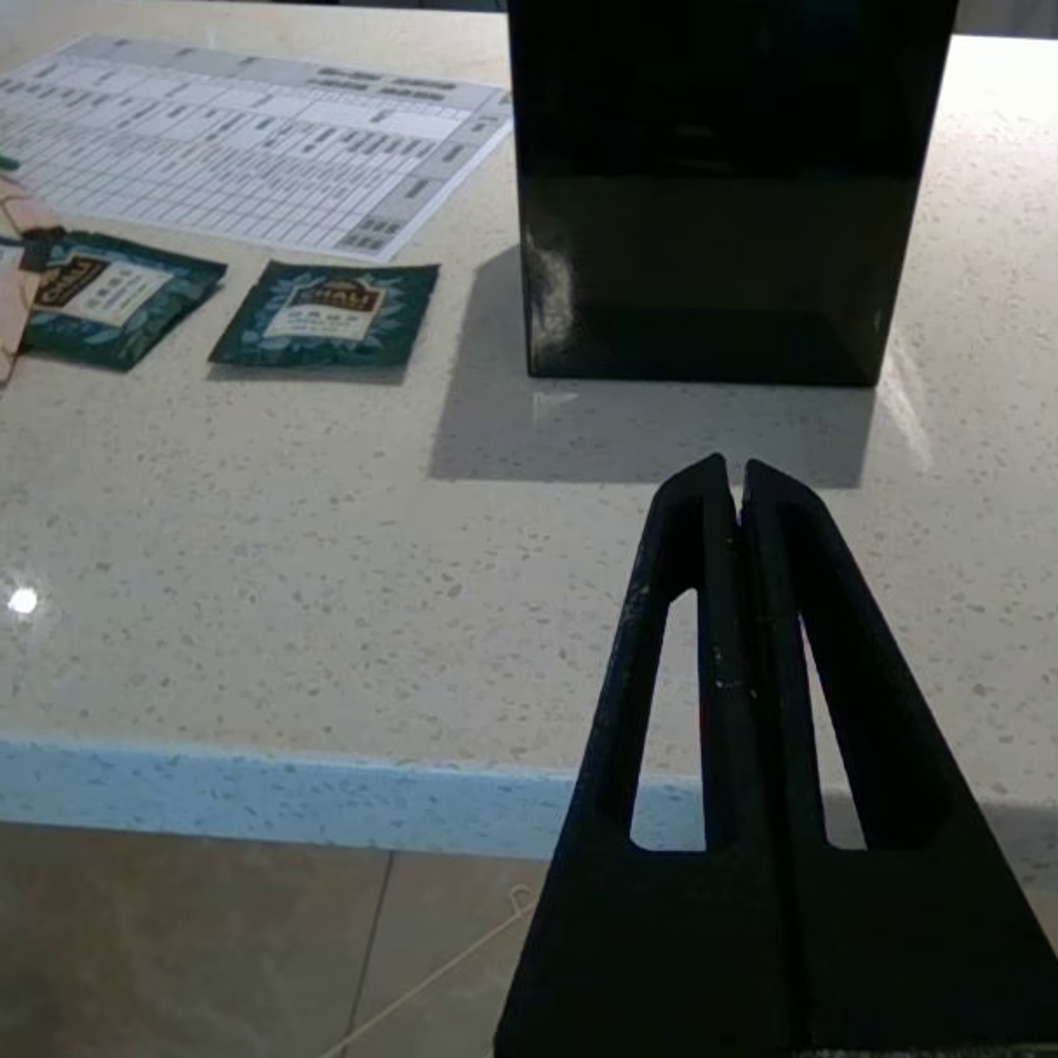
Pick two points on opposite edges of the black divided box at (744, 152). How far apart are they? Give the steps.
Actual size ≈ 13.4 cm
Opposite edges: (517, 152), (924, 152)
Size in pixels = 924 - 517 = 407 px
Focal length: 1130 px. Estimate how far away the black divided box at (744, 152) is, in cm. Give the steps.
Depth = focal length * actual size / size in pixels = 1130 * 13.4 / 407 = 37.2 cm
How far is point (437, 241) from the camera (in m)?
0.52
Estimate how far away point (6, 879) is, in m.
1.27
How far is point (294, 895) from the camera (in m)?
1.26
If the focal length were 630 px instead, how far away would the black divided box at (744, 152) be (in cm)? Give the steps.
Depth = focal length * actual size / size in pixels = 630 * 13.4 / 407 = 20.7 cm
